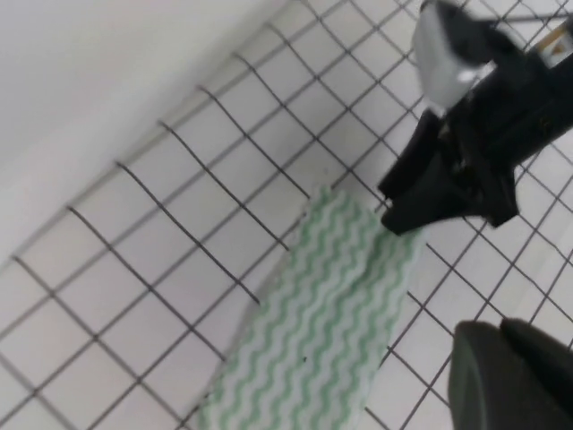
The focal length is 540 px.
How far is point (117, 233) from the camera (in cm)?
37.8
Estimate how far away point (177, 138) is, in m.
0.418
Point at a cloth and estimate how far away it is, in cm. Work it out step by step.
Location: (301, 369)
Opposite edges: (260, 305), (377, 368)
Apparent span = √((377 - 260)² + (368 - 305)²) = 133 px
True span ≈ 9.7 cm
Depth = focal length × true span / apparent span = 540 × 9.7 / 133 = 39.4 cm
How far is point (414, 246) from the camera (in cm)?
44.3
